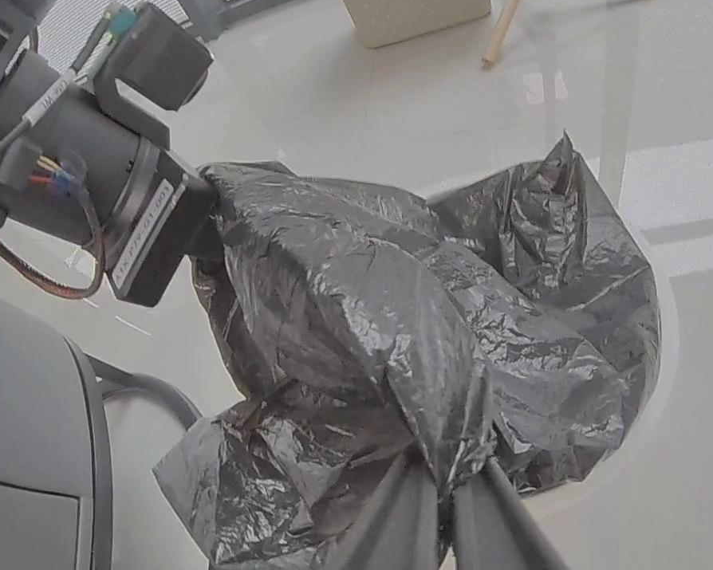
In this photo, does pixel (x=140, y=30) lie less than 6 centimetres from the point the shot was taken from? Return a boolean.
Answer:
False
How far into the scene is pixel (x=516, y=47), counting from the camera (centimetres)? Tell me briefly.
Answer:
Pixel (x=516, y=47) has a depth from the camera of 70.7 centimetres.
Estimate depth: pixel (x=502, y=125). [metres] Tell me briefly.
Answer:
Pixel (x=502, y=125) is at a depth of 0.623 metres.
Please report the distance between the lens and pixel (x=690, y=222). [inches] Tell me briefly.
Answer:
Seen from the camera, pixel (x=690, y=222) lies at a depth of 16.5 inches.
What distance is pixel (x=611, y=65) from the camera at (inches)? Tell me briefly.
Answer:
The estimated depth of pixel (x=611, y=65) from the camera is 23.1 inches.
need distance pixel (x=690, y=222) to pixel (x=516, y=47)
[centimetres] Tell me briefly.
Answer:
Taking depth into account, pixel (x=690, y=222) and pixel (x=516, y=47) are 51.4 centimetres apart.
